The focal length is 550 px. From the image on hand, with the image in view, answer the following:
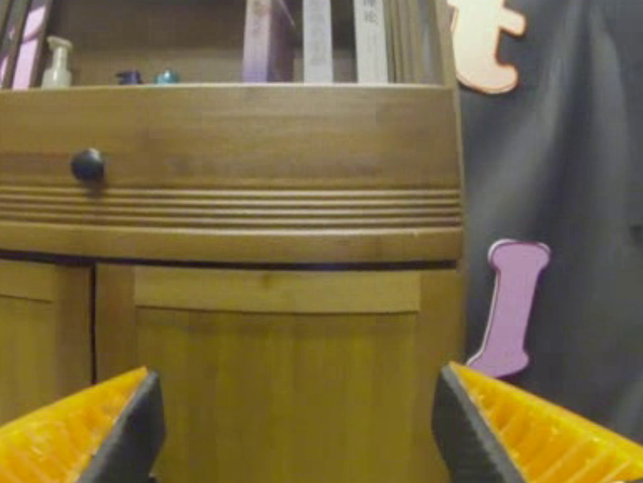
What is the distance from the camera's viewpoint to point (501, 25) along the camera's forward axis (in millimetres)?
1016

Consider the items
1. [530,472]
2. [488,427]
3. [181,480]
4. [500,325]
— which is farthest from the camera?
[500,325]

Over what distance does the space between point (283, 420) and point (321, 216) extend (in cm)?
17.3

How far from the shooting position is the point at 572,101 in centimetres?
101.6

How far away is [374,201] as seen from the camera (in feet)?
1.234

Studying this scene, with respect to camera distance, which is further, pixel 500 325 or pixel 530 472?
pixel 500 325

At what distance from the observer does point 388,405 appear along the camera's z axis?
0.379 m

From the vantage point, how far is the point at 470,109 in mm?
1015

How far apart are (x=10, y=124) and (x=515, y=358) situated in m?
0.966

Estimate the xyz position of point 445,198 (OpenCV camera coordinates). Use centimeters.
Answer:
(9.0, -3.4, 38.0)

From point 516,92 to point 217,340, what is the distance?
90.9cm

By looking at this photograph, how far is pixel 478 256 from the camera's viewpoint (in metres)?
0.999

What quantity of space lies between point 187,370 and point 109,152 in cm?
19.1

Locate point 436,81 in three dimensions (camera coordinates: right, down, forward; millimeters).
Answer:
(98, -150, 423)

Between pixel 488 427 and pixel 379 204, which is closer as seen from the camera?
pixel 488 427

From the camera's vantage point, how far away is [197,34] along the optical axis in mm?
758

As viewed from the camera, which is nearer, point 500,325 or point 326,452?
point 326,452

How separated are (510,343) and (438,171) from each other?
737 millimetres

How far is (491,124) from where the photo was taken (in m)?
1.013

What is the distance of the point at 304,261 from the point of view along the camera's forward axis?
36.9 centimetres

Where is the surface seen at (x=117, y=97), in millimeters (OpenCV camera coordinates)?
(-157, -122, 376)

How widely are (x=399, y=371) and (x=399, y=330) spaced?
3.6cm

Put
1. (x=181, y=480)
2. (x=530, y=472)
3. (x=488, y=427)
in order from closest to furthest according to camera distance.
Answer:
(x=530, y=472) → (x=488, y=427) → (x=181, y=480)
